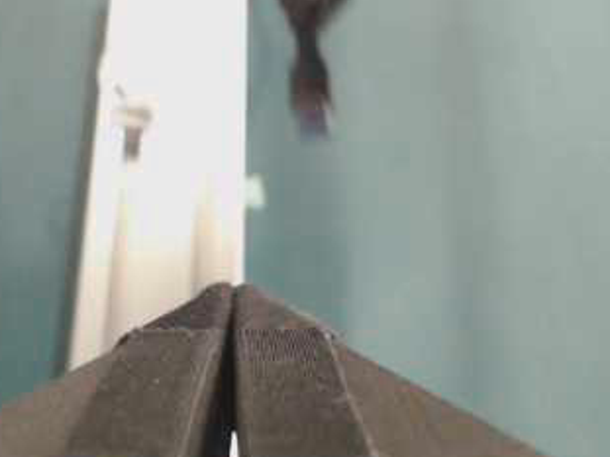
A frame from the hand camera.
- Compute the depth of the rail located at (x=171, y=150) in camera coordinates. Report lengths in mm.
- 503 mm
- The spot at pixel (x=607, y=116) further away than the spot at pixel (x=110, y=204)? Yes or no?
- Yes
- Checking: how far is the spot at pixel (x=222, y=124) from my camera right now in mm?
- 513 mm
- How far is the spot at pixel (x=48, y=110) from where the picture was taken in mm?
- 542 mm
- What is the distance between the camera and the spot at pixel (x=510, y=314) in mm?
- 488 mm
